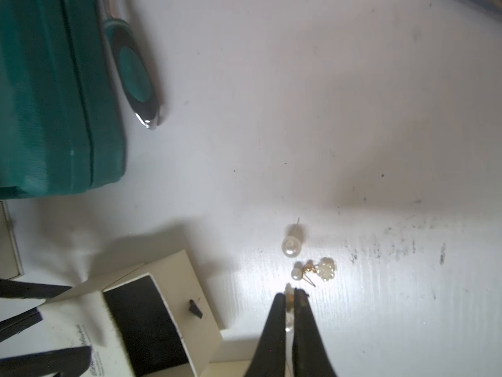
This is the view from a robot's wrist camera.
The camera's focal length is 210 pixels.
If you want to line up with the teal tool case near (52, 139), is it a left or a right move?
Left, that's it.
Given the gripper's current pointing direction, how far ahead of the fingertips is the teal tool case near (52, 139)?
Estimated 58 millimetres.
